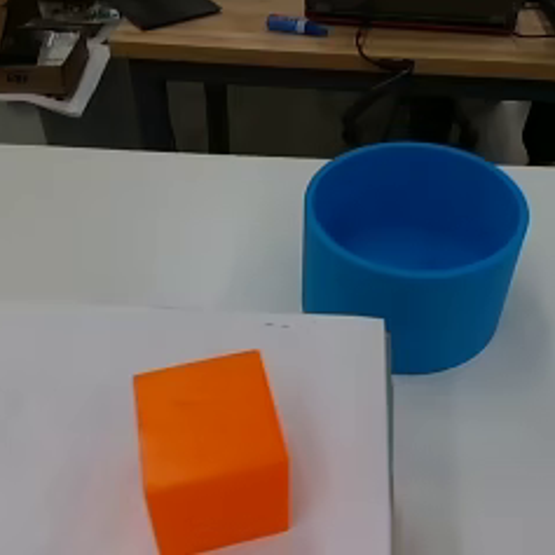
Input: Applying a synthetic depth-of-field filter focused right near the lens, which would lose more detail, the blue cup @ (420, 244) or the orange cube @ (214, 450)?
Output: the blue cup
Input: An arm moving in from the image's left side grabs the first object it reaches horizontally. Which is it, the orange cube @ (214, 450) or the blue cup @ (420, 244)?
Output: the orange cube
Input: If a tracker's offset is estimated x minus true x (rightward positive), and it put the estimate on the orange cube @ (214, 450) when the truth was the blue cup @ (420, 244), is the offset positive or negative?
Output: negative
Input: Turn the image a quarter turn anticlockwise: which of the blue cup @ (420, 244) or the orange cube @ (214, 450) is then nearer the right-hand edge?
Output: the orange cube
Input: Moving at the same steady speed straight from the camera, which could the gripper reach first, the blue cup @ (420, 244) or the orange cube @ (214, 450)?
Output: the orange cube
